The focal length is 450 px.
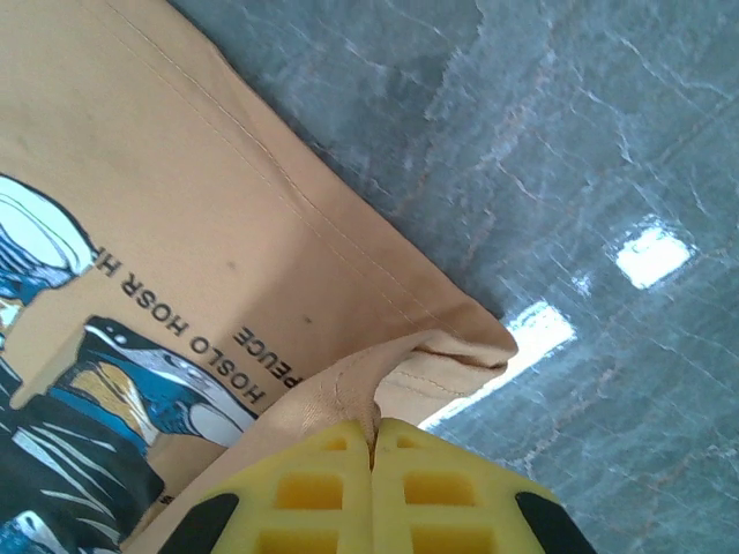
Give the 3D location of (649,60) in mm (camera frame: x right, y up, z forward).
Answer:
(74, 57, 120)

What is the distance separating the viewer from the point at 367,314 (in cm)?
15.5

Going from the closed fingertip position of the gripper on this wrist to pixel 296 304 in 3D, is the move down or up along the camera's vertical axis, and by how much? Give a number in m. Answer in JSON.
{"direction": "up", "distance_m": 0.024}

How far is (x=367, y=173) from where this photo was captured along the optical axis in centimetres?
14.0

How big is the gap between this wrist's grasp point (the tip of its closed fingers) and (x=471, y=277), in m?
0.071

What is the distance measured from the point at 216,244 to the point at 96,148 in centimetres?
4.9

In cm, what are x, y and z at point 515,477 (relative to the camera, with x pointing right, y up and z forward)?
(2.1, -3.1, 6.8)

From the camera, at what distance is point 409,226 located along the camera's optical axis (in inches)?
5.66

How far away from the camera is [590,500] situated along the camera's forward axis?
0.570 feet

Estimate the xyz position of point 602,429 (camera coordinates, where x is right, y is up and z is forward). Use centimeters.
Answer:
(8.2, -5.7, 16.2)

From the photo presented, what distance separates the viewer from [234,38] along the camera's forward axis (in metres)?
0.130

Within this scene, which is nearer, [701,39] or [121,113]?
[701,39]

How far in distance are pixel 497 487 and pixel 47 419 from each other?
203 mm

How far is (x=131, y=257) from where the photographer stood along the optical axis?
15.9cm

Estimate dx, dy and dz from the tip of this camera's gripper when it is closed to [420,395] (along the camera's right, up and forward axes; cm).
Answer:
(1.6, -0.7, 6.4)

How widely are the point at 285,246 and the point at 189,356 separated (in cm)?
6.0

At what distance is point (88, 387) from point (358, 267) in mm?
125

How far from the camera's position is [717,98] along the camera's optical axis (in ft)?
0.398

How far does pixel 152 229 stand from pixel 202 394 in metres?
0.067

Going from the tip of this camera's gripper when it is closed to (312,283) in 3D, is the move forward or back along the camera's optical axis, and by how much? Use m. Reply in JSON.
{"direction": "forward", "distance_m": 0.061}

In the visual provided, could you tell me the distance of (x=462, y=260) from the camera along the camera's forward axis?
0.478ft

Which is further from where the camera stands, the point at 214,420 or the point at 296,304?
the point at 214,420

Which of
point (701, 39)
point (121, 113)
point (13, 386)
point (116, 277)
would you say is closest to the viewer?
point (701, 39)

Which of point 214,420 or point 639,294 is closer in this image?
point 639,294

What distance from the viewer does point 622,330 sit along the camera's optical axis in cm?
14.8

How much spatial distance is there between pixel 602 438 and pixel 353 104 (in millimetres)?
144

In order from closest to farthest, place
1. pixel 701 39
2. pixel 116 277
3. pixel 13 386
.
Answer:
pixel 701 39
pixel 116 277
pixel 13 386
